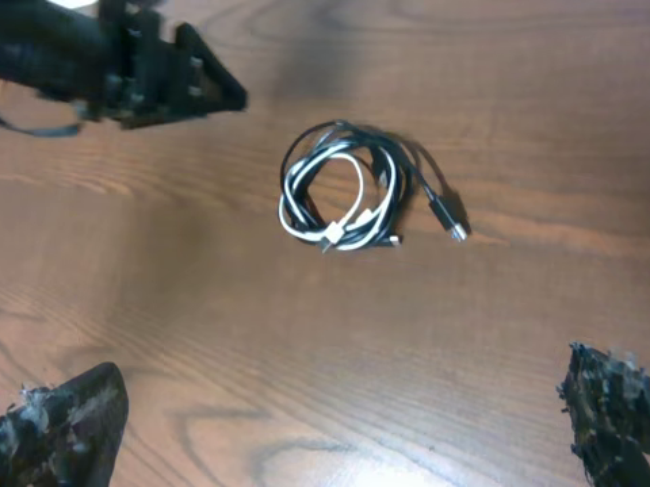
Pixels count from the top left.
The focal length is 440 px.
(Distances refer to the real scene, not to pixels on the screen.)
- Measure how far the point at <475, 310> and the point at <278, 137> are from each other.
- Approximately 10.9 inches
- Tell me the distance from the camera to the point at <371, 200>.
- Approximately 15.7 inches
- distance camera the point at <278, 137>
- Approximately 18.8 inches
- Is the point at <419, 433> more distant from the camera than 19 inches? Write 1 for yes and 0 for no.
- 0
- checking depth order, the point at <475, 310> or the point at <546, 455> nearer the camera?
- The point at <546, 455>
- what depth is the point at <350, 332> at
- Approximately 14.7 inches
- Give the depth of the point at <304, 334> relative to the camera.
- Approximately 15.4 inches
